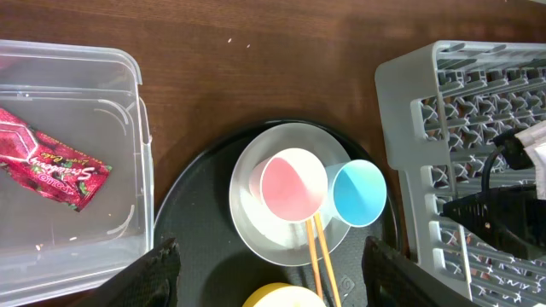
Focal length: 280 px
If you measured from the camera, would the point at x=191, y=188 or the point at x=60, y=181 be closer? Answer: the point at x=60, y=181
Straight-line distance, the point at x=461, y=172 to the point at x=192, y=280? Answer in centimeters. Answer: 48.2 centimetres
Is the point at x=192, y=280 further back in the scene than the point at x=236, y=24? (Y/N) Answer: N
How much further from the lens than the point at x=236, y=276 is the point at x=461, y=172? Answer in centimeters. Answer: 14.9 centimetres
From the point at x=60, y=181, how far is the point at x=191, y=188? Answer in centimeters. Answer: 13.0 centimetres
